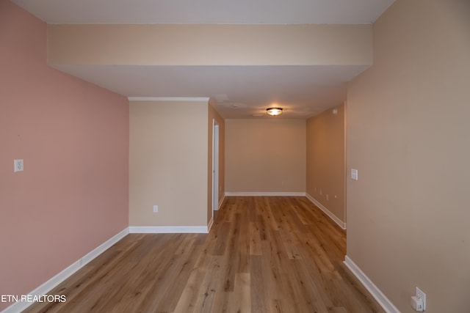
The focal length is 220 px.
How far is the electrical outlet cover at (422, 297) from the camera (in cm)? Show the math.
Endpoints: (416, 287), (425, 310)
Physical span ≈ 17.5 cm
Span in the image = sqrt((425 - 416)^2 + (310 - 287)^2) = 25 px
Depth = focal length * physical span / span in the image = 220 * 17.5 / 25 = 154.0 cm
